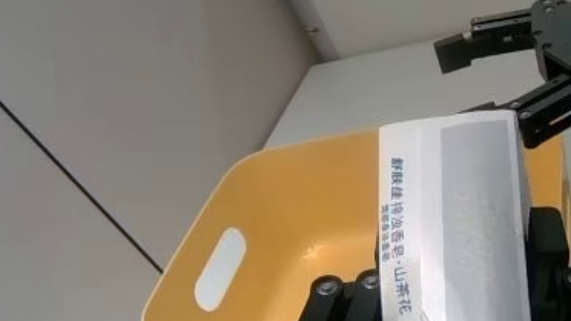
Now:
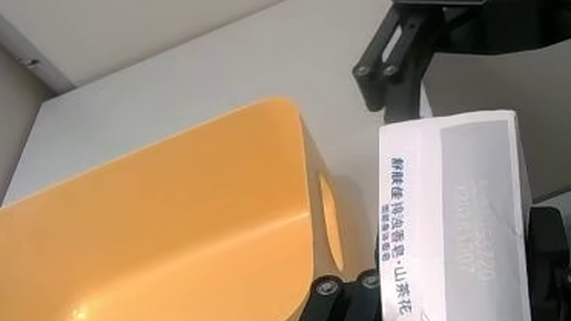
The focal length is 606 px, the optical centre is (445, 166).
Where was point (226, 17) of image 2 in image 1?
hidden
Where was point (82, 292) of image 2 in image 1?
[318, 234]
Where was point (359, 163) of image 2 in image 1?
out of view
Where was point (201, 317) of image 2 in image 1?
hidden
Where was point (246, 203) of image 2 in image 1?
hidden
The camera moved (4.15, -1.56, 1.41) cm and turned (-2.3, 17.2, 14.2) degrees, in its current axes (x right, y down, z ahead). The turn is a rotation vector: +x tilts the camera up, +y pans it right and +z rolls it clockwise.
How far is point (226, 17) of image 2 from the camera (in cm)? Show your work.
Same point in image 1: hidden, so can't triangulate
Depth by eye ≈ 84.6 cm
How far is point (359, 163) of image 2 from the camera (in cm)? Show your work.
Same point in image 1: out of view, so can't triangulate
Depth by eye ≈ 56.8 cm
